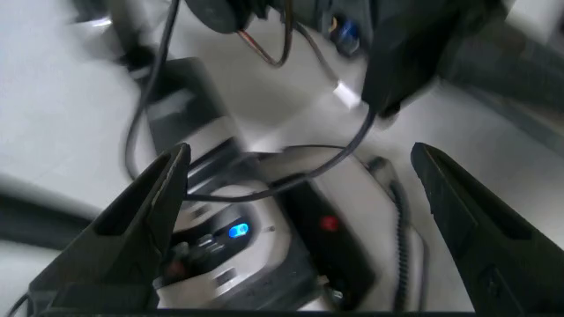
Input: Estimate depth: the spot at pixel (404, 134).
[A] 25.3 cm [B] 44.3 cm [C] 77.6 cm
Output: [C]
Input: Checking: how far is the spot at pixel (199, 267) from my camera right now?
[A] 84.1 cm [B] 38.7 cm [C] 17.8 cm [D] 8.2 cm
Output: [B]
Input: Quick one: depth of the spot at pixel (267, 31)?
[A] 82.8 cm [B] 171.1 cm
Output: [A]
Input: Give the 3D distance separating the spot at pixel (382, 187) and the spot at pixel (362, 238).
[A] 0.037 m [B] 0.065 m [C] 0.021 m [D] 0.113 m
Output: [D]
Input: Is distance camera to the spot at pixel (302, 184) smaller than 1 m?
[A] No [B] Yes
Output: [B]
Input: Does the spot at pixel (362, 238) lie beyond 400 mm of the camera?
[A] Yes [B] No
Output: [A]
